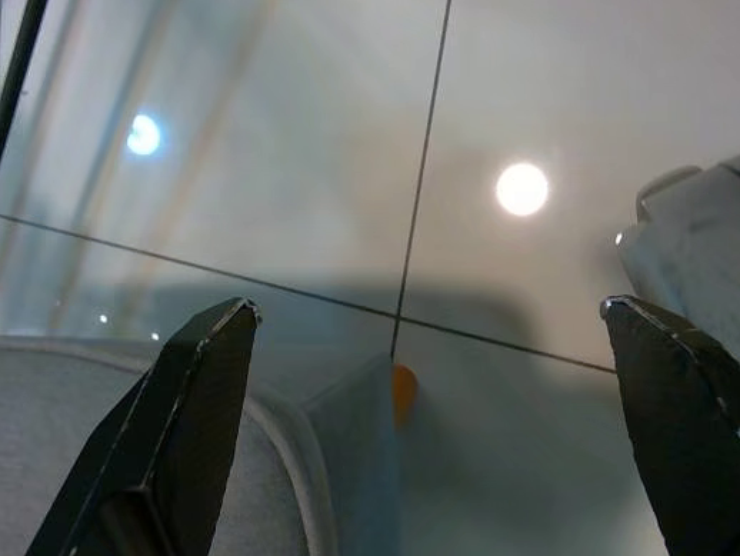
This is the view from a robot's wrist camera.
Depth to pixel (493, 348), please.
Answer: 20.8 in
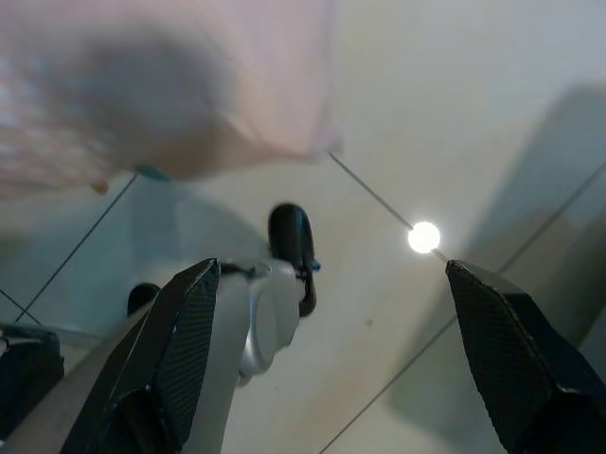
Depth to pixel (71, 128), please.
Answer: 5.9 in
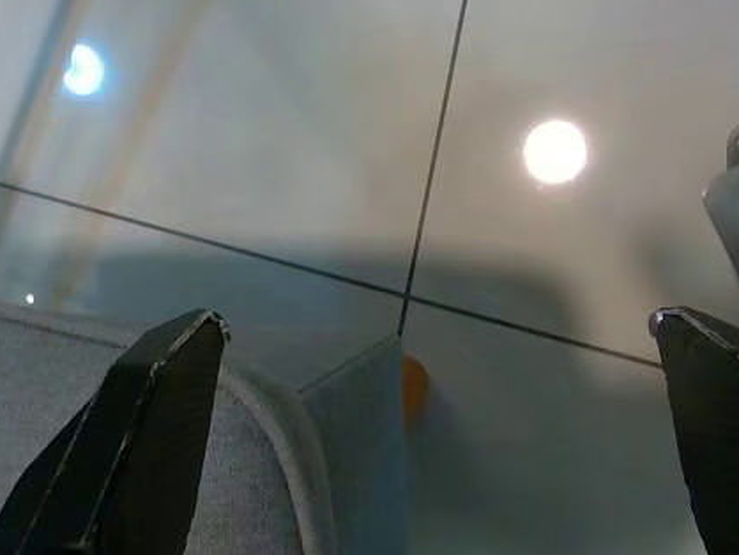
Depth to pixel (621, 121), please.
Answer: 19.2 in
